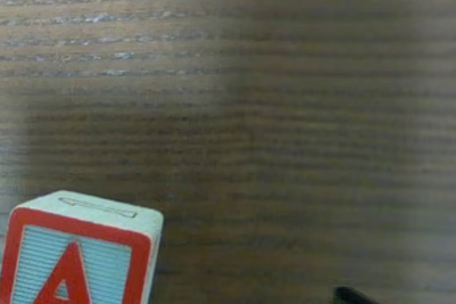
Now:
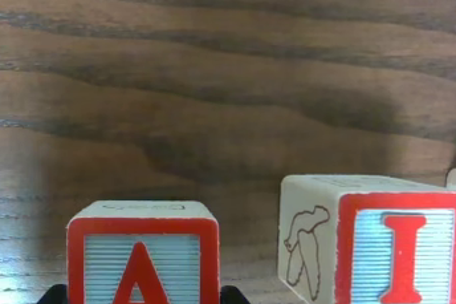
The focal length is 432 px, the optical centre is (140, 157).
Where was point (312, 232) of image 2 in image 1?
out of view
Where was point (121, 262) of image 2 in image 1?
moved
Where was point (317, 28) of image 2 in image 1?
out of view
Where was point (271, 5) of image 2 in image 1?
out of view
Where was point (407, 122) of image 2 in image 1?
out of view
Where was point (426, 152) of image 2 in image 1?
out of view
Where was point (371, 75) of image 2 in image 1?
out of view
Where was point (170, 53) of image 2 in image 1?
out of view
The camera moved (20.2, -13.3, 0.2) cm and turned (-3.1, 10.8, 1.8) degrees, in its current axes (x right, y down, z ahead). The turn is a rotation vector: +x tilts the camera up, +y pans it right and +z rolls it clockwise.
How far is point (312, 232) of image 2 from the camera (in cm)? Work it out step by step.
Match in image 1: out of view, so can't triangulate
Depth by eye ≈ 9.9 cm
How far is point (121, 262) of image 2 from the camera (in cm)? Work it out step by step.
Match in image 1: it moved, so can't triangulate
Depth by eye ≈ 8.3 cm
